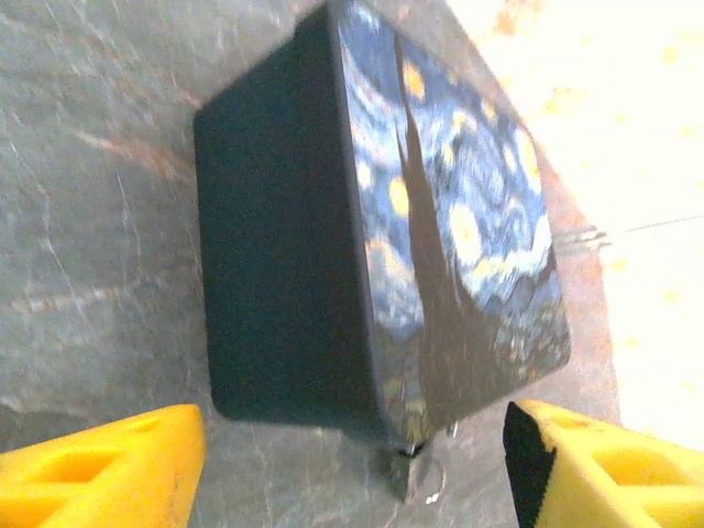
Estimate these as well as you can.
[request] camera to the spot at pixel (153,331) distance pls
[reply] 139mm
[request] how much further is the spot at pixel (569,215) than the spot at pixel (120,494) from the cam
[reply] 545mm
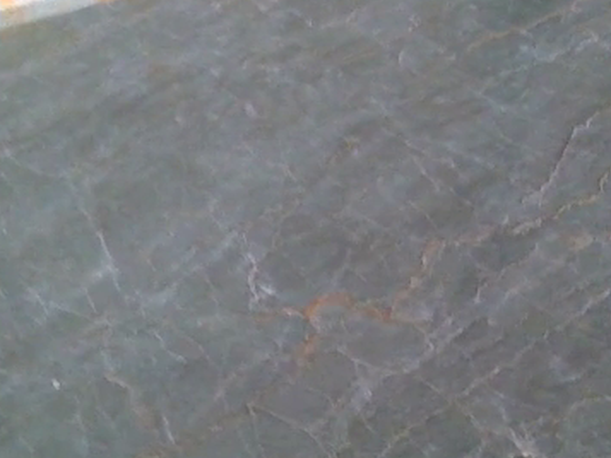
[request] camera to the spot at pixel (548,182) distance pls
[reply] 256mm
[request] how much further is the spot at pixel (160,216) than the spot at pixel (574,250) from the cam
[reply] 40mm
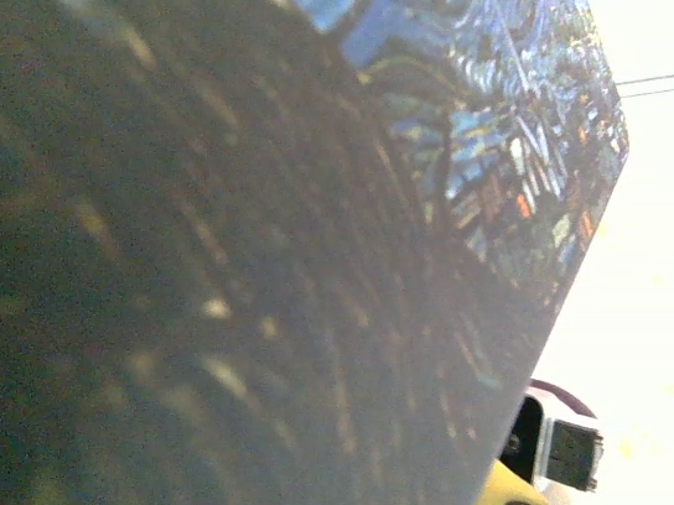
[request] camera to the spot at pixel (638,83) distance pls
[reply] 651mm
